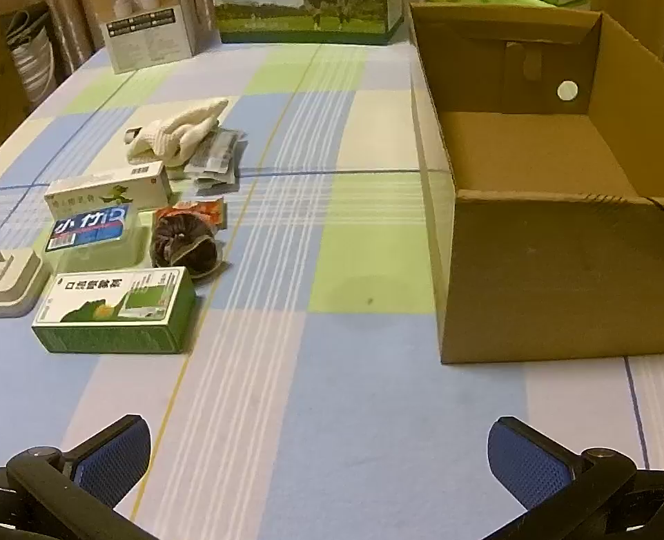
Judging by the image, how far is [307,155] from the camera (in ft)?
1.706

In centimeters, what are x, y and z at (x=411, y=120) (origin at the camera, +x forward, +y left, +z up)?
(55.3, -8.8, 16.6)

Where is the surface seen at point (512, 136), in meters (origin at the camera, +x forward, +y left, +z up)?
(0.513, -0.191, 0.143)

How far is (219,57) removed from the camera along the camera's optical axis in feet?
2.441

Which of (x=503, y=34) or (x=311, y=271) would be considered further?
(x=503, y=34)

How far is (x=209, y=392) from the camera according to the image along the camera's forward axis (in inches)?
12.80

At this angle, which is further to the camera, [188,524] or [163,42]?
[163,42]

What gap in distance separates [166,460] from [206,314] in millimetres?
119

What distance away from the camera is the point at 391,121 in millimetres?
554

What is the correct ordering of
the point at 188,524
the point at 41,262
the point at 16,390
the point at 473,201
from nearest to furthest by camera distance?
the point at 473,201
the point at 188,524
the point at 16,390
the point at 41,262

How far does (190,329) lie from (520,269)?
0.765 ft

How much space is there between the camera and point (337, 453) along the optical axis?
11.32 inches

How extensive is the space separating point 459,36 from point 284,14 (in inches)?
13.44

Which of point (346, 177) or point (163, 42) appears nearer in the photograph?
point (346, 177)

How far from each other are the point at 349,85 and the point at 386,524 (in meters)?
0.524

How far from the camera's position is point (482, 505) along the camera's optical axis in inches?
10.08

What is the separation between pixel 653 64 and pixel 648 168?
0.096 metres

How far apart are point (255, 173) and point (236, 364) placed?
22.9 cm

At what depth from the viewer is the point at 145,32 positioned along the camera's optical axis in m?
0.711

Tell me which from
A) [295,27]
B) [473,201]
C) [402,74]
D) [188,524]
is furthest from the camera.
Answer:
[295,27]

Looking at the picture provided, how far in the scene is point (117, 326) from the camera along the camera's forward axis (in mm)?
334

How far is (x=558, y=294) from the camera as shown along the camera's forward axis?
0.890 feet

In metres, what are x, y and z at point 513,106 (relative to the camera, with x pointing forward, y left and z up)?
(0.537, -0.204, 0.185)
